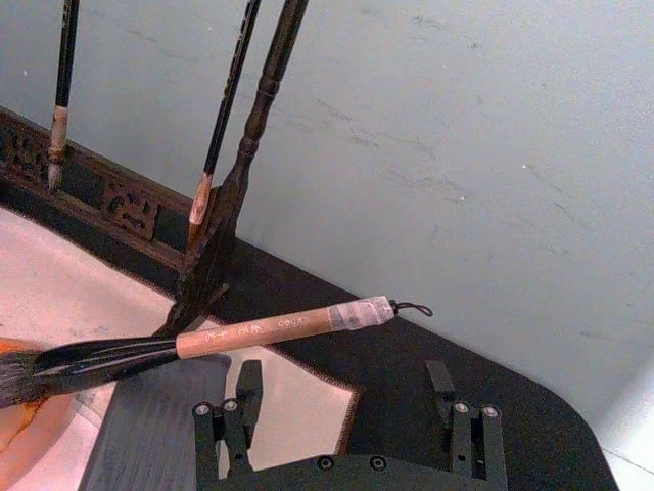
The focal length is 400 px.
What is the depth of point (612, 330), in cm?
41.2
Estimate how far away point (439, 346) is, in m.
0.443
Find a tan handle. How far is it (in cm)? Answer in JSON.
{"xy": [364, 312], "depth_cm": 20.7}
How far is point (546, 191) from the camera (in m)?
0.384
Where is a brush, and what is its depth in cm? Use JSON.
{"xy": [33, 375], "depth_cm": 20.0}
